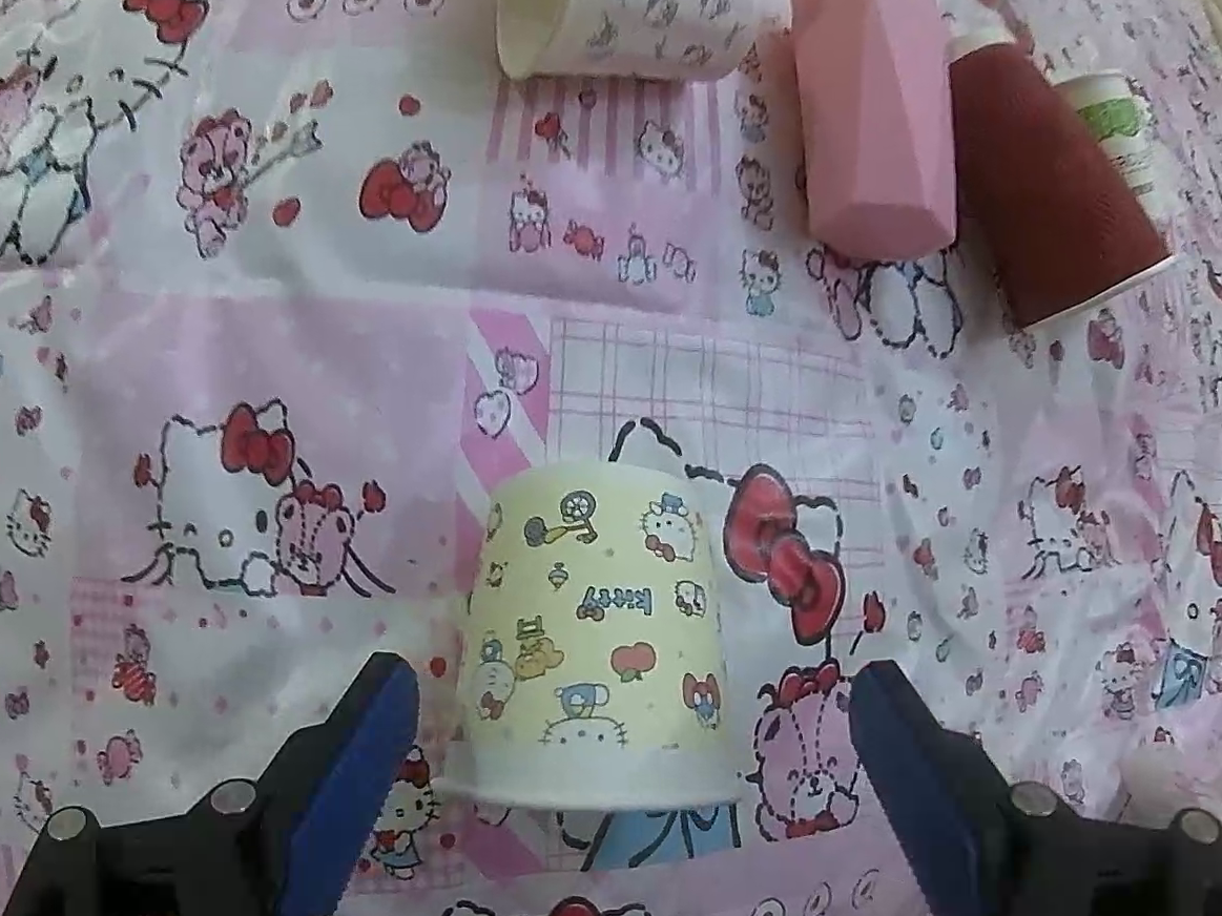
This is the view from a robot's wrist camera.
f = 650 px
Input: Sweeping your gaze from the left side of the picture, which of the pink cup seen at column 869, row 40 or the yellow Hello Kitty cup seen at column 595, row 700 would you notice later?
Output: The pink cup.
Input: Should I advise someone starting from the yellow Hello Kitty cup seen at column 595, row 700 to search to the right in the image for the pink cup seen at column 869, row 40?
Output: Yes.
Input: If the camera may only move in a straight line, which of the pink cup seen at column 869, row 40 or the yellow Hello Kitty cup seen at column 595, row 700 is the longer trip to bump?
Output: The pink cup.
